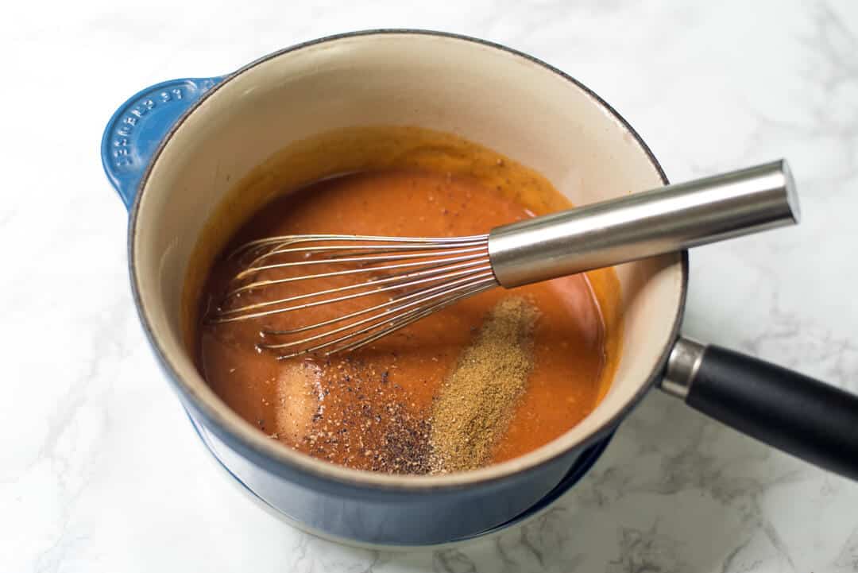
Q1. Guess how far the pot rim at [346, 474] is from the lens.
A) 823 mm
B) 409 mm
C) 289 mm
D) 580 mm
A1. B

Q2. Guess how far the whisk handle at [645, 224] is from the lens.
A) 444 mm
B) 654 mm
A2. A

Q3. Guess how far the whisk at [481, 259] is from the lens.
A) 695 mm
B) 496 mm
A3. B

